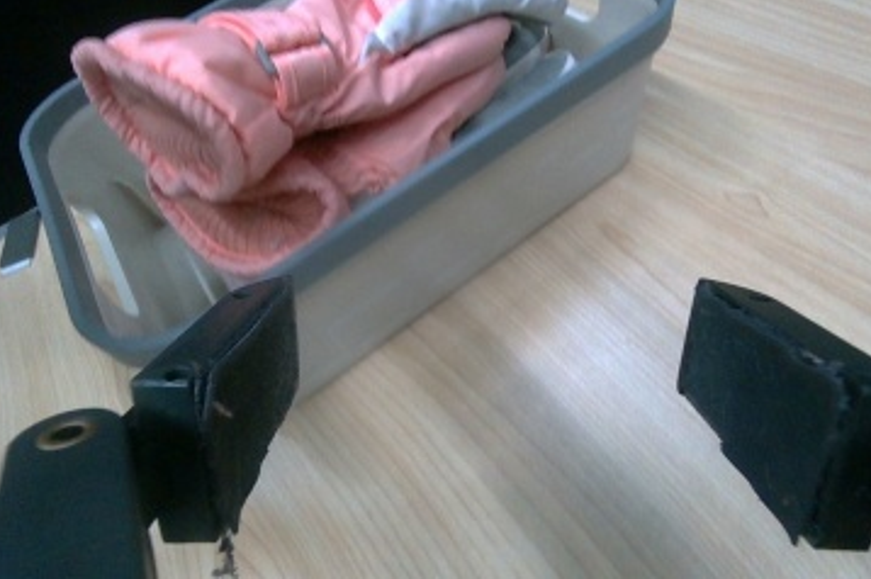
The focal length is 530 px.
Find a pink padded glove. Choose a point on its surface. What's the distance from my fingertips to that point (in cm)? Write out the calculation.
Where the fingertips would meet: at (478, 317), depth ≈ 11.2 cm
Pink padded glove: at (210, 88), depth ≈ 16.5 cm
Forward = object depth - fingertip depth = 16.5 - 11.2 = 5.3 cm
Right of the fingertips ≈ -8.0 cm
Down from the fingertips ≈ -6.8 cm
Distance = sqrt(forward^2 + right^2 + down^2) = sqrt(5.3^2 + (-8.0)^2 + (-6.8)^2) = 11.8 cm
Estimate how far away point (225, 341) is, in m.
0.07
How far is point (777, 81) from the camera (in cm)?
29.1
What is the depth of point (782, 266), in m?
0.23
